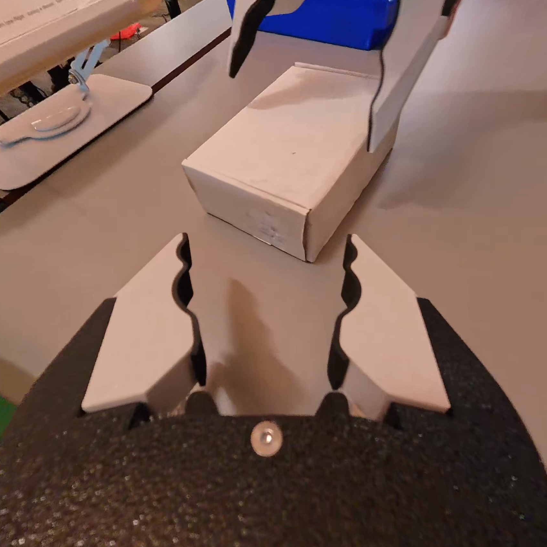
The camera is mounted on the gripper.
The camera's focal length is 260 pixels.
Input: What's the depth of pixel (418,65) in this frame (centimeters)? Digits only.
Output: 13
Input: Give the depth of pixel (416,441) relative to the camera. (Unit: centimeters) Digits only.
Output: 6
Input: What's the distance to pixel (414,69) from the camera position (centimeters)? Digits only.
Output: 13
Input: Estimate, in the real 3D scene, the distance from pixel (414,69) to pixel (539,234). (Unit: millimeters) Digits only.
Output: 146
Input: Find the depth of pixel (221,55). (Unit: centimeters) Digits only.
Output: 38
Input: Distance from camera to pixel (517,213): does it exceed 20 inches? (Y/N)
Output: N
